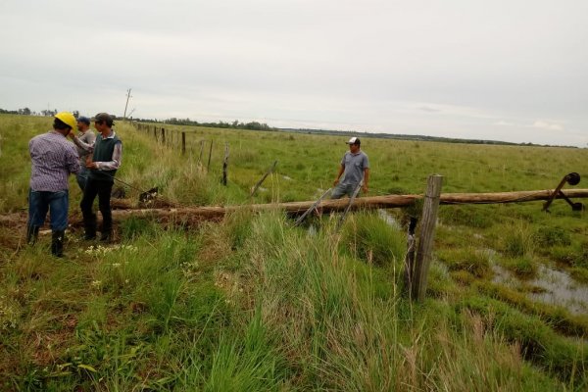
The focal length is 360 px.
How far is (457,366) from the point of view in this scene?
7.20 feet

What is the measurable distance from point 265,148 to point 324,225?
2252 cm

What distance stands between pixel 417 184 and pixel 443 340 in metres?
12.2

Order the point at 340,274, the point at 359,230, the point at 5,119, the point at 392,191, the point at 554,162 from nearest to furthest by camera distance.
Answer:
the point at 340,274 < the point at 359,230 < the point at 392,191 < the point at 554,162 < the point at 5,119

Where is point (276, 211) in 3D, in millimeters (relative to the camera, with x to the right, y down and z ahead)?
(-275, 244, 5793)

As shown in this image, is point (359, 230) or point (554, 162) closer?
point (359, 230)

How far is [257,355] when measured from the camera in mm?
2746

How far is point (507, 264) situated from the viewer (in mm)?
6363

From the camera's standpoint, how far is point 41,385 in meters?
2.49

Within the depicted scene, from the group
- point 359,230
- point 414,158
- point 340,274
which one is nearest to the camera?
point 340,274

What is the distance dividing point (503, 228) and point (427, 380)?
7.27 meters

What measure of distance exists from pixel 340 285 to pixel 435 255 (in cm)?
404

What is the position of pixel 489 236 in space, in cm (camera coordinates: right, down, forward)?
(442, 92, 817)

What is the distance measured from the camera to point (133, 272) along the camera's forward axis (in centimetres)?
376

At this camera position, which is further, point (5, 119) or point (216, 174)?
point (5, 119)

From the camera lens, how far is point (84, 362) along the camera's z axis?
268 centimetres

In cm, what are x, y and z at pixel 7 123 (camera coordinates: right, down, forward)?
(-2143, -538, 2700)

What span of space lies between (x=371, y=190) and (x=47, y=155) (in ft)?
32.4

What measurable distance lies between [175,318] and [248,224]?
2.54 meters

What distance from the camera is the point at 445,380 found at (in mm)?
2104

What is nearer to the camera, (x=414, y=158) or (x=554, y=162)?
(x=414, y=158)

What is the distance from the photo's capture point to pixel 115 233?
5.82 metres

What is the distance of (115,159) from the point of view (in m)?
5.45
